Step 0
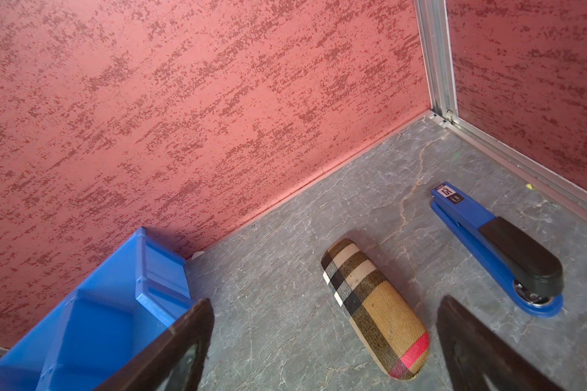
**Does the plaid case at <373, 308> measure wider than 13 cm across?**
no

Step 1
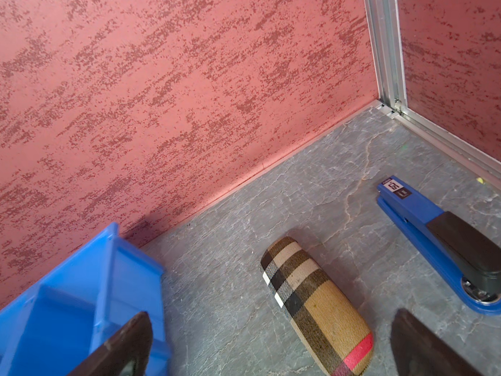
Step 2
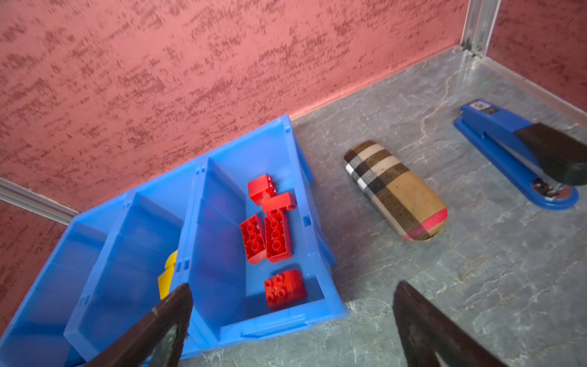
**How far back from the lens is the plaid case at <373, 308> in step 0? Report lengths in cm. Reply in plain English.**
The camera sees the plaid case at <373, 308> in step 0 at a depth of 24.3 cm.

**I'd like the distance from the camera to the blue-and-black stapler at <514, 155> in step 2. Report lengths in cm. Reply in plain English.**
From the lens, the blue-and-black stapler at <514, 155> in step 2 is about 24.2 cm away.

